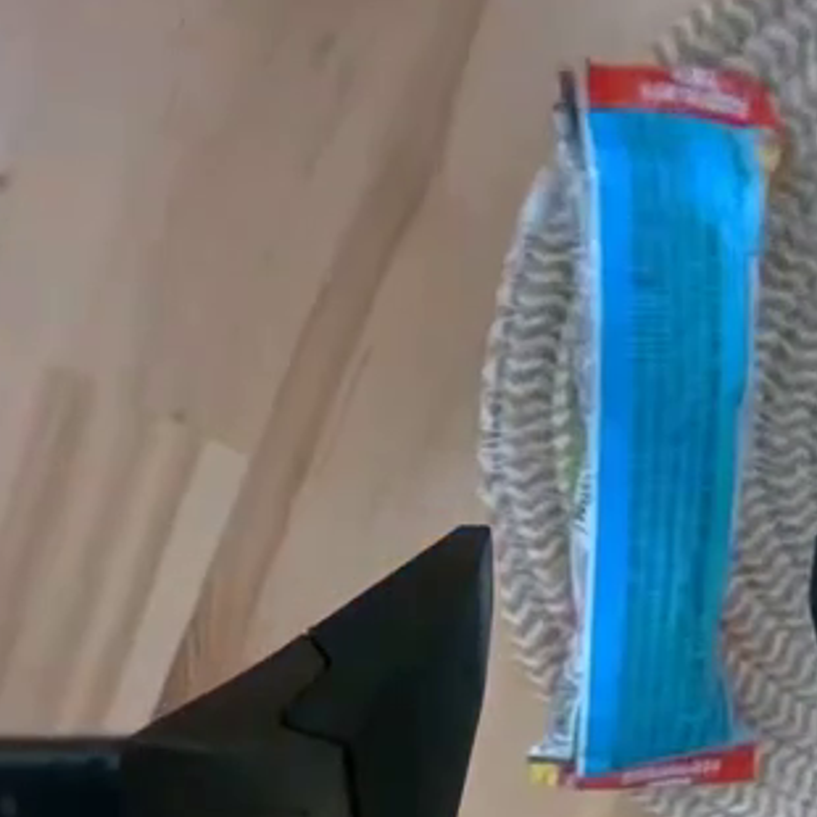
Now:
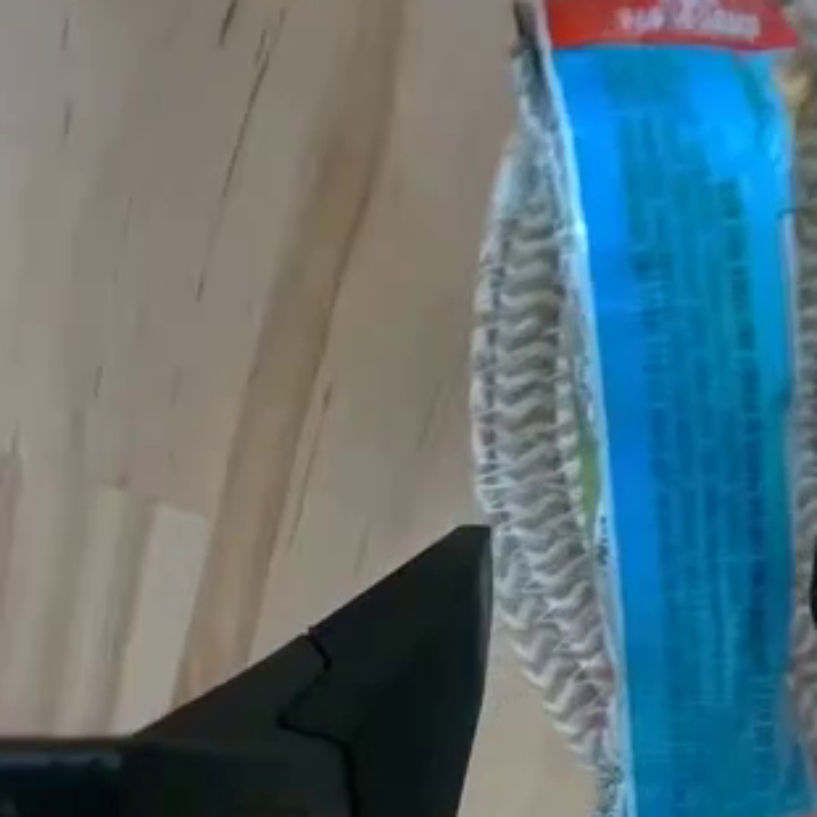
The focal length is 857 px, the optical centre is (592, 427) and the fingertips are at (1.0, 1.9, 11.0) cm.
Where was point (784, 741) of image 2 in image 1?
[711, 680]
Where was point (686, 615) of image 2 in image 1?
[647, 561]
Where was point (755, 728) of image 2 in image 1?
[689, 664]
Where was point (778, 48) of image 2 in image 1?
[761, 126]
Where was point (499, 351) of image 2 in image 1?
[512, 340]
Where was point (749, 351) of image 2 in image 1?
[716, 358]
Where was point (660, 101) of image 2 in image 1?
[666, 157]
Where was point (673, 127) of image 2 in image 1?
[674, 179]
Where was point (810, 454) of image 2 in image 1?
[755, 451]
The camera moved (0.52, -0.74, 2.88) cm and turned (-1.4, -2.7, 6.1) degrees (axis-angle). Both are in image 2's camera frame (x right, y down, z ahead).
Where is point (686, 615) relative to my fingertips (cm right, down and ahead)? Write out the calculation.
Match in image 1: (647, 561)
Lens distortion: small
With the camera's turn undone = (647, 561) rotated by (1.4, 2.7, -6.1) degrees = (700, 531)
Parallax in y = 531 - 615 = -84 px
Pixels from centre = 531 - 427 = 104 px
Depth = (focal length × move down - pixels from centre × move ahead) / parallax = (857 × (-0.74) - 104 × 2.88) / (-84) = (-634.18 - 299.52) / (-84) = -933.7 / (-84) = 11.1 cm
Right of the camera = (x - centre x) × depth / focal length = (686 - 592) × 11.1 / 857 = 1.2 cm
Down from the camera = (y - centre y) × depth / focal length = (615 - 427) × 11.1 / 857 = 2.4 cm
Offset = (right, down, depth) - fingertips = (1.2, 2.4, 11.1) - (1.0, 1.9, 11.0) = (0.2, 0.5, 0.1) cm
If I closed now, would that point be between the fingertips? yes
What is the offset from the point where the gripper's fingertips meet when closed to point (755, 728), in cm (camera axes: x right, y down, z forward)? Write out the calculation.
Match in image 1: (689, 664)
Lens distortion: small
With the camera's turn undone = (689, 664) rotated by (1.4, 2.7, -6.1) degrees = (753, 629)
Parallax in y = 629 - 728 = -99 px
Pixels from centre = 629 - 427 = 202 px
Depth = (focal length × move down - pixels from centre × move ahead) / parallax = (857 × (-0.74) - 202 × 2.88) / (-99) = (-634.18 - 581.76) / (-99) = -1215.94 / (-99) = 12.3 cm
Right of the camera = (x - centre x) × depth / focal length = (755 - 592) × 12.3 / 857 = 2.3 cm
Down from the camera = (y - centre y) × depth / focal length = (728 - 427) × 12.3 / 857 = 4.3 cm
Offset = (right, down, depth) - fingertips = (2.3, 4.3, 12.3) - (1.0, 1.9, 11.0) = (1.3, 2.4, 1.3) cm
If I closed now, would that point be between the fingertips? no
